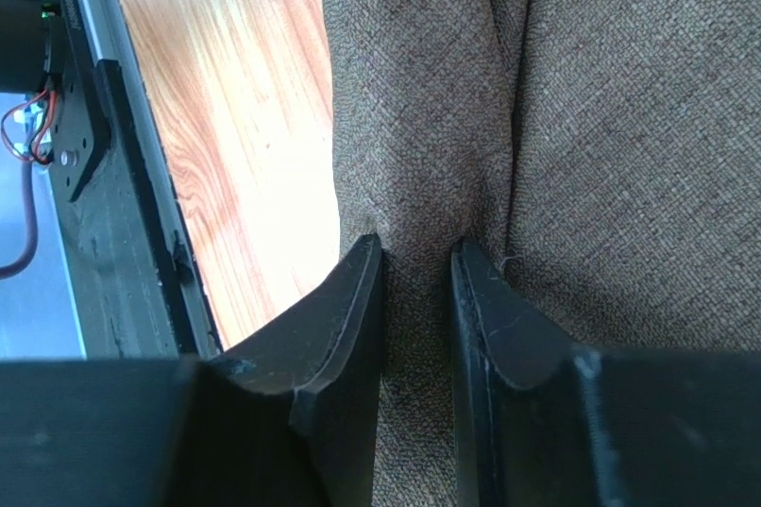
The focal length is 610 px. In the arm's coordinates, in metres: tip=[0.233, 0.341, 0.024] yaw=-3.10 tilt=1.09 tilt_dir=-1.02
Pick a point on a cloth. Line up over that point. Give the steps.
Cloth: at (677, 40)
Going straight down, the gripper lands at: (456, 245)
Offset right in the picture ≈ 0.059 m
Offset up in the picture ≈ 0.045 m
Picture right, in the arm's axes = (cos(yaw), sin(yaw)) = (cos(-3.10), sin(-3.10)) = (-0.999, -0.042)
Picture up, in the arm's axes = (-sin(yaw), cos(yaw)) = (0.042, -0.999)
Move = offset right * picture right + offset up * picture up = 0.059 * (-0.999, -0.042) + 0.045 * (0.042, -0.999) = (-0.057, -0.047) m
Target = tip + move = (0.233, 0.341) + (-0.057, -0.047) = (0.176, 0.294) m
Distance to move = sqrt((-0.057)^2 + (-0.047)^2) = 0.074 m
Lined up already (within 0.02 m)? 0.074 >= 0.02, so no
